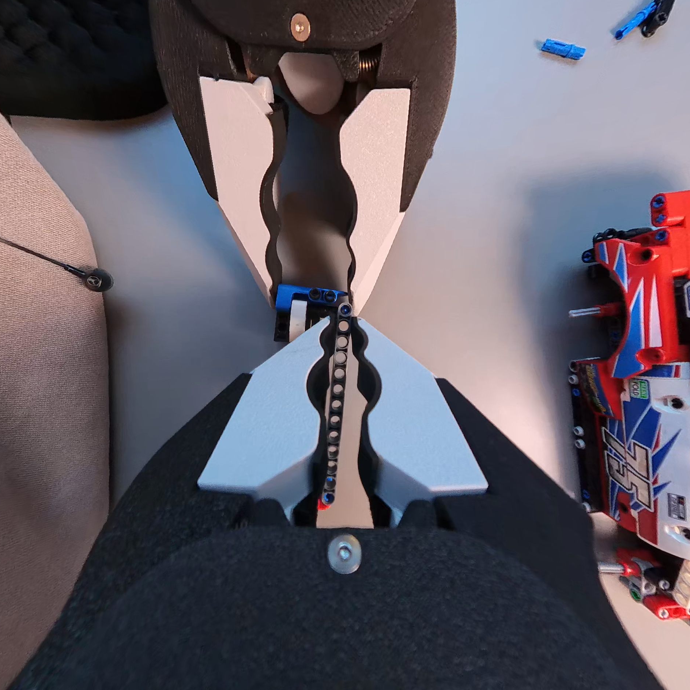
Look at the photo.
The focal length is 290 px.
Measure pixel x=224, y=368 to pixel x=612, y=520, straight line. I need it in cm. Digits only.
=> 26.4
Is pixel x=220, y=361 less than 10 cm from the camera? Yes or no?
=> no
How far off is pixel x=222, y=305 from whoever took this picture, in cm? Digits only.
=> 18.1
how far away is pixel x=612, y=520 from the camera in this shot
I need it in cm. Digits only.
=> 18.7
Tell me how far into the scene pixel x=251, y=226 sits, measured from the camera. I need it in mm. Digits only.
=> 132
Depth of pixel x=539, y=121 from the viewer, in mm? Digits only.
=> 181
